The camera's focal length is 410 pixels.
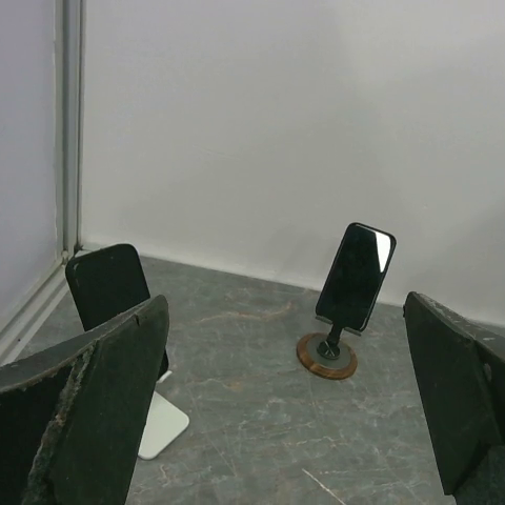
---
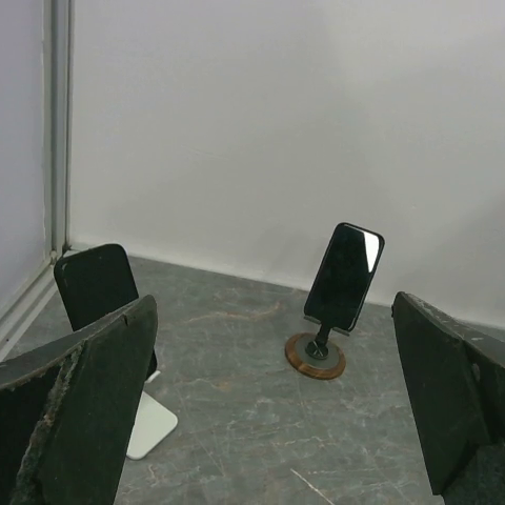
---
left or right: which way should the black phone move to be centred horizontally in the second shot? left
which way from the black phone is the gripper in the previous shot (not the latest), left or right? left
